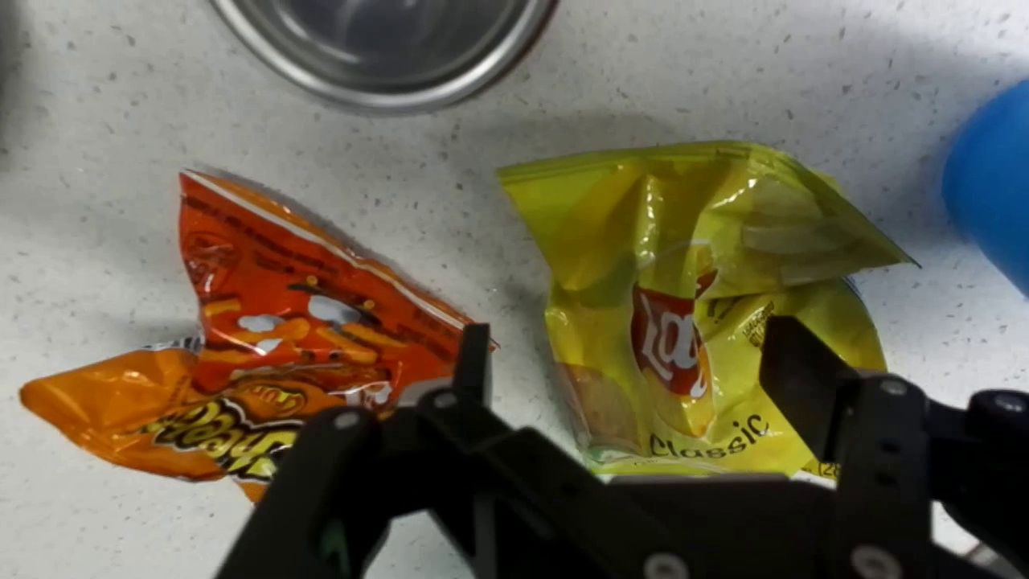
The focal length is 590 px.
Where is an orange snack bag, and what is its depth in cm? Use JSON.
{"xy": [321, 322], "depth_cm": 18.7}
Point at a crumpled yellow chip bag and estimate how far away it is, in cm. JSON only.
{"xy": [683, 322], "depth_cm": 16.2}
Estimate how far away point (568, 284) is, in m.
0.188
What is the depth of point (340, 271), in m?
0.201
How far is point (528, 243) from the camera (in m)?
0.213
